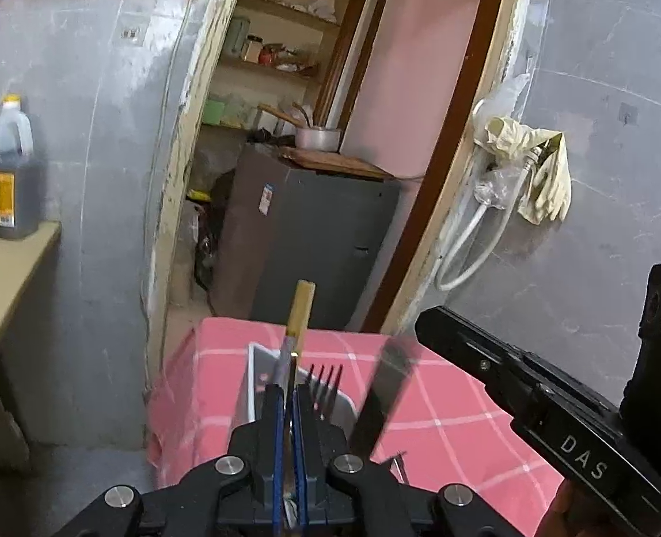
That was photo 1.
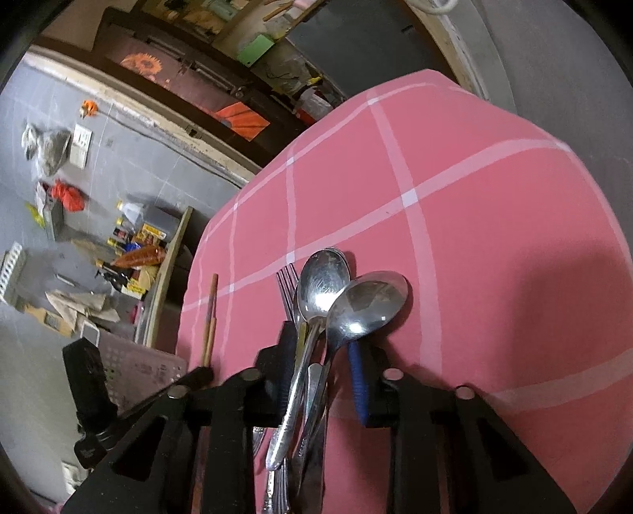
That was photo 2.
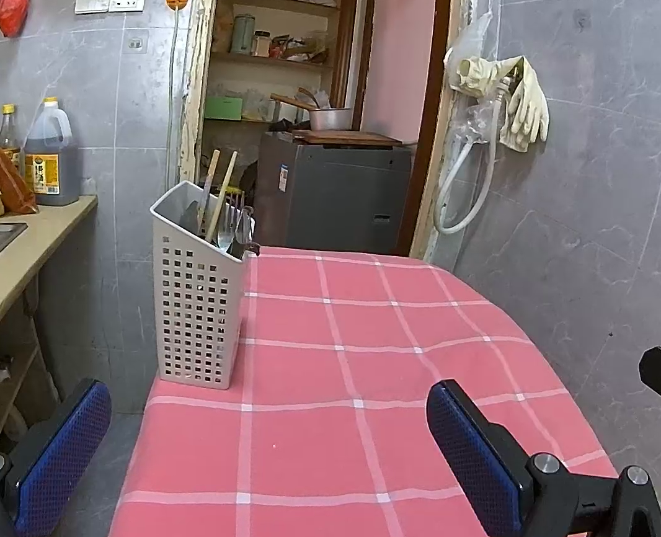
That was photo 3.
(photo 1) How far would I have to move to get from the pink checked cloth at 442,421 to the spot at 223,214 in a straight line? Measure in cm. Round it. 146 centimeters
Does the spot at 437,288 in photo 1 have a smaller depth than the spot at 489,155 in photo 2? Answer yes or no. no
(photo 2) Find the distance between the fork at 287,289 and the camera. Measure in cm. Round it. 17 centimeters
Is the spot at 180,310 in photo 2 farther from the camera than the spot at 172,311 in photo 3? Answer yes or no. yes
